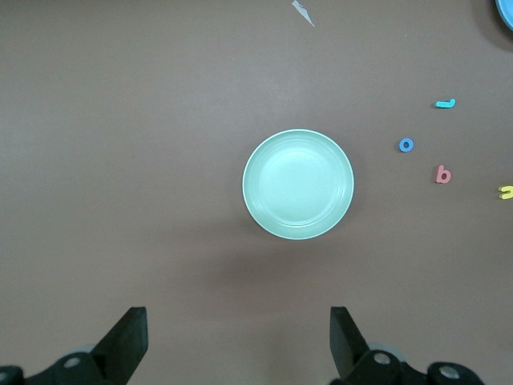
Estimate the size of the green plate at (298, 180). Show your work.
Actual span ≈ 19.6 cm
Edges: (258, 223), (337, 145)
Span in the image = √((337 - 258)² + (223 - 145)²) = 111 px
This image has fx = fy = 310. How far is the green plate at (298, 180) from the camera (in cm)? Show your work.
Distance = focal length × actual span / span in the image = 310 × 19.6 / 111 = 54.7 cm
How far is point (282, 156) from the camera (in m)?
0.564
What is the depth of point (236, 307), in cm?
61.4
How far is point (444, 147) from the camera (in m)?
0.566
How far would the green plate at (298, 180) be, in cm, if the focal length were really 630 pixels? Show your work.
Distance = focal length × actual span / span in the image = 630 × 19.6 / 111 = 111.2 cm
